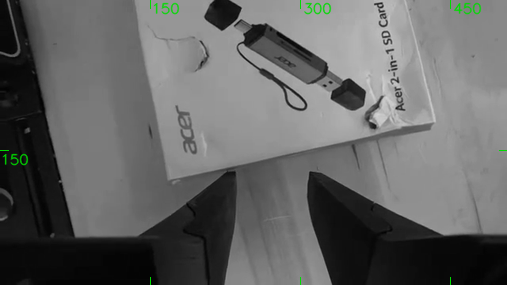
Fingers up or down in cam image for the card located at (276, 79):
up
